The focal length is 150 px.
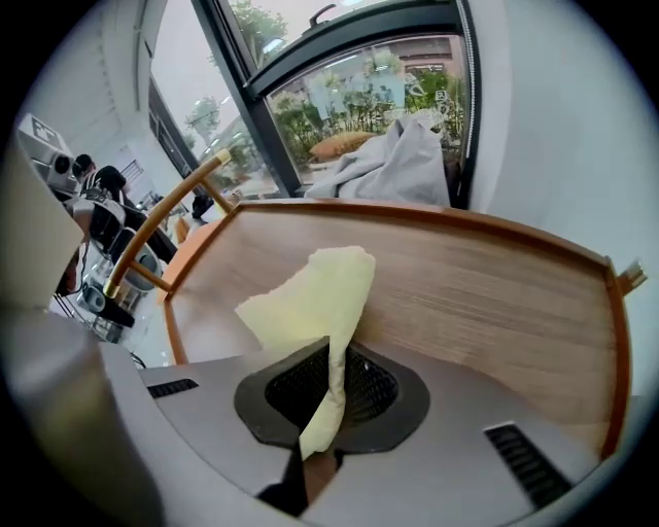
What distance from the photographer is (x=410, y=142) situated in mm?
256

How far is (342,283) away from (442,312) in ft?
0.244

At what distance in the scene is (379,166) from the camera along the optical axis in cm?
39.1

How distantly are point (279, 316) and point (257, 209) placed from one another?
25.7cm

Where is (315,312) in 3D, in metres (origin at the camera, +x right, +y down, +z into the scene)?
(-0.015, 0.039, 0.116)

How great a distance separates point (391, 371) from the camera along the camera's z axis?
6.2cm

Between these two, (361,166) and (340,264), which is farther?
(361,166)

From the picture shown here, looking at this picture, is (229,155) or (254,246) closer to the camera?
(254,246)

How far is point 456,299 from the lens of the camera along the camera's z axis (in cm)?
9.6

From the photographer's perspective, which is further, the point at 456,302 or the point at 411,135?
the point at 411,135

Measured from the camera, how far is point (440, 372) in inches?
2.94

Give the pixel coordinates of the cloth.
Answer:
(315, 304)

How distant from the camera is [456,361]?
0.074 metres

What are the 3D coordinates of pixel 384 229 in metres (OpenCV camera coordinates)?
(0.051, -0.034, 0.155)

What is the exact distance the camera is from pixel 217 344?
0.458 ft

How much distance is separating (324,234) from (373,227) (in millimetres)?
57

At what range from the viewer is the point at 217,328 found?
0.153 meters

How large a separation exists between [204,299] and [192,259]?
0.146 m
